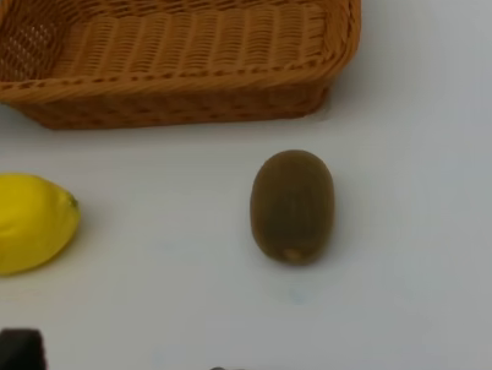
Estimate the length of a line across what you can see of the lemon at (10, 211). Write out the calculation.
Physical size ≈ 6.3 cm
Endpoints: (10, 174), (10, 273)
Apparent size = 273 - 174 = 99 px
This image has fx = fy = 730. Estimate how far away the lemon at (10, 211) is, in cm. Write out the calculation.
Depth = focal length * physical size / apparent size = 730 * 6.3 / 99 = 46.5 cm
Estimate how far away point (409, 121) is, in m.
0.530
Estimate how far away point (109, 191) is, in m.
0.531
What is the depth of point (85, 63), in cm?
64.2
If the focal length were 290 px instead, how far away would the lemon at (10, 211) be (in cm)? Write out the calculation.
Depth = focal length * physical size / apparent size = 290 * 6.3 / 99 = 18.5 cm
